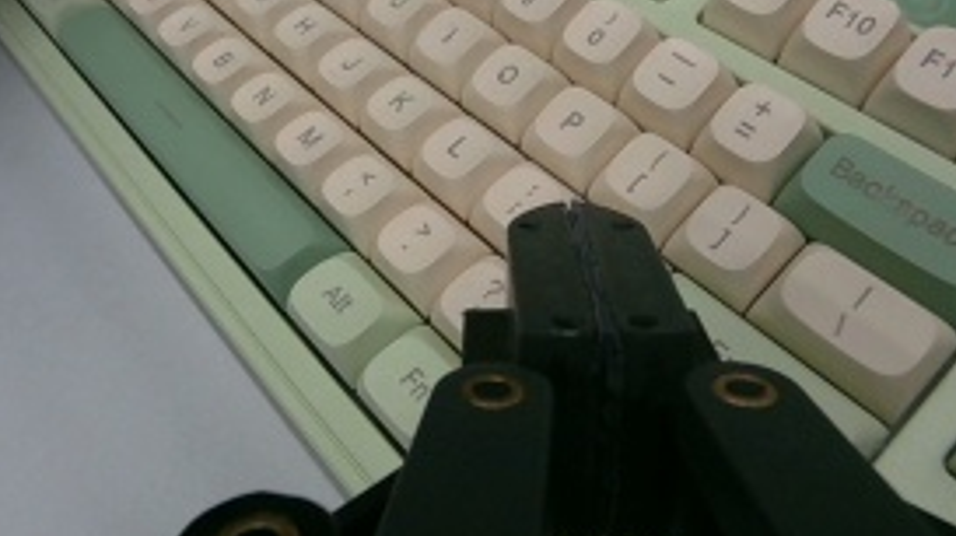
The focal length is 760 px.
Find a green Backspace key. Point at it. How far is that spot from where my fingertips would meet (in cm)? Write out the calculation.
Where the fingertips would meet: pixel (563, 261), depth ≈ 11.2 cm
Green Backspace key: pixel (905, 218), depth ≈ 12.2 cm
Forward = object depth − fingertip depth = 12.2 − 11.2 = 1.0 cm
Right of the fingertips ≈ 5.6 cm
Down from the fingertips ≈ -0.6 cm
Total distance = √(forward² + right² + down²) = √(1.0² + 5.6² + (-0.6)²) = 5.7 cm
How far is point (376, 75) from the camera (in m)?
0.169
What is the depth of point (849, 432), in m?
0.113
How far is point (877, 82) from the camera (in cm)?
13.9
